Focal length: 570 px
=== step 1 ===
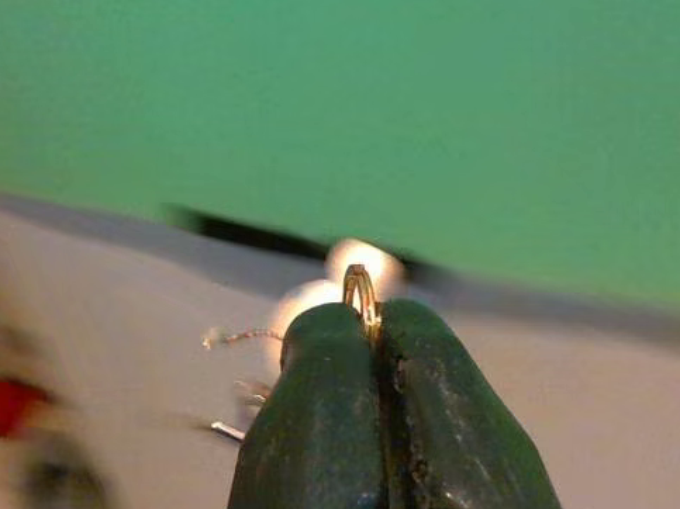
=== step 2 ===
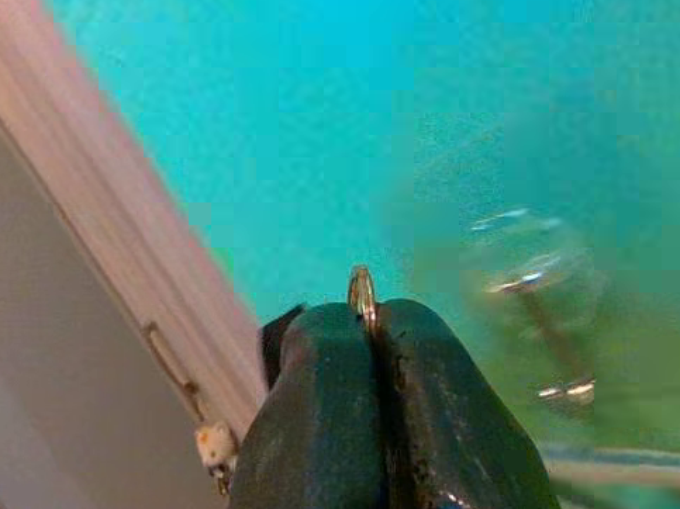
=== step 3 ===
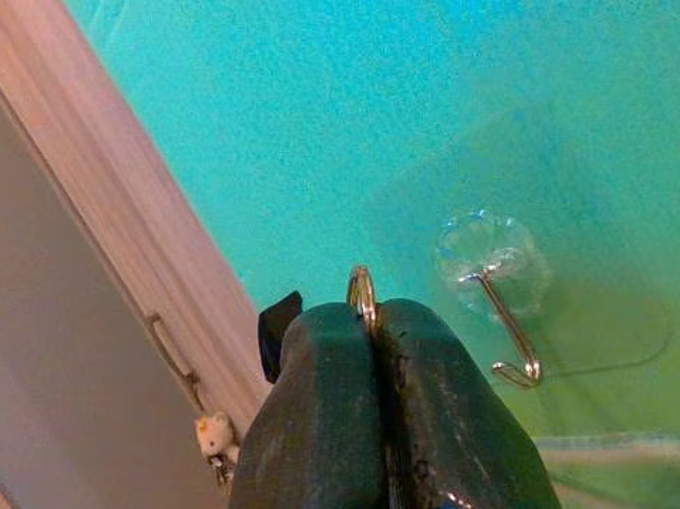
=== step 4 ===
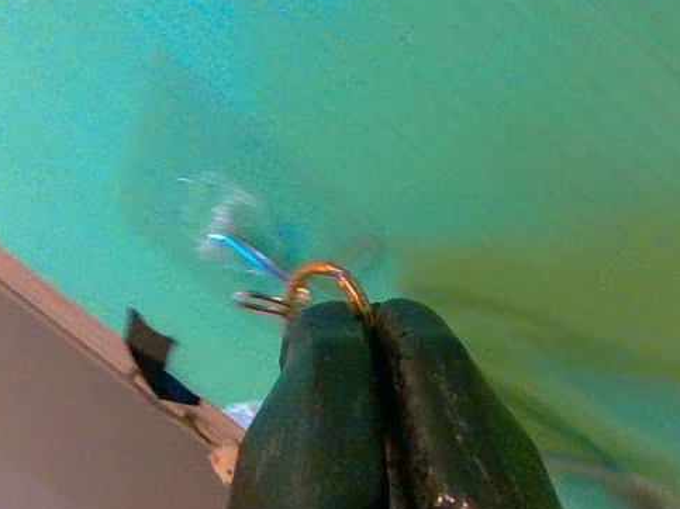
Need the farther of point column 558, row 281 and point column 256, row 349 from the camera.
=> Point column 256, row 349.
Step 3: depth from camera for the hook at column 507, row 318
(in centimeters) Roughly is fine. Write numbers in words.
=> Fourteen centimetres.
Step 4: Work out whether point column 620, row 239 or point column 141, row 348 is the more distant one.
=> Point column 141, row 348.
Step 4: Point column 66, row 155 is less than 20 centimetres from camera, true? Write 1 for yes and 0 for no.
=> 1
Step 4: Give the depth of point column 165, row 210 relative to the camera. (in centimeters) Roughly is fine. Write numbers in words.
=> Twelve centimetres.
